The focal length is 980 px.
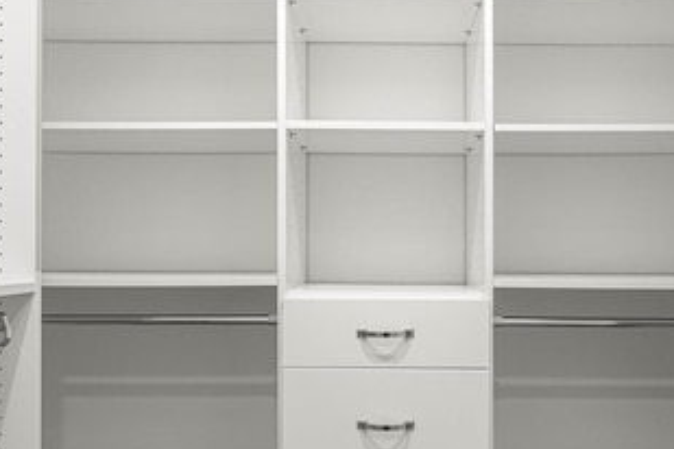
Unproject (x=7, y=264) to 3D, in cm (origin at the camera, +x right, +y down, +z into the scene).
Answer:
(-60, 7, 183)

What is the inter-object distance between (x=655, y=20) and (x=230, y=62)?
109 centimetres

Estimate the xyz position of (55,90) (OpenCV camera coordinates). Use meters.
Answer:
(-0.74, -0.35, 2.64)

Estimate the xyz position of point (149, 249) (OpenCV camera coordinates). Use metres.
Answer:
(-0.49, 0.07, 2.62)

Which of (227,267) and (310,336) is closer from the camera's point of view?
(310,336)

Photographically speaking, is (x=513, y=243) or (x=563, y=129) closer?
(x=563, y=129)

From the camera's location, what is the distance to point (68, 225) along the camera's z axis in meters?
2.63

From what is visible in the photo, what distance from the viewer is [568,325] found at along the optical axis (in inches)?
90.6

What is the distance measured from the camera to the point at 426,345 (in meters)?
2.07

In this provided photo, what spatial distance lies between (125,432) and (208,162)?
0.75 meters

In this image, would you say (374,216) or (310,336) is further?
(374,216)

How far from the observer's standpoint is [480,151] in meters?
2.20

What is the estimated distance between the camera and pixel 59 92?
2.64 meters

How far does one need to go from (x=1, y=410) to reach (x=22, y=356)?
106 mm

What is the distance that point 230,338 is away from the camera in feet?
8.58

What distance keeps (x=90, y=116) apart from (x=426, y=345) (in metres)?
1.14

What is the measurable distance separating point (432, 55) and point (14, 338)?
52.1 inches

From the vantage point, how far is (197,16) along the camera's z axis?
7.85 ft

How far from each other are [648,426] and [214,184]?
1.31 meters

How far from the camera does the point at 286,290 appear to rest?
2.16 metres

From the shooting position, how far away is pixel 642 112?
2.55m
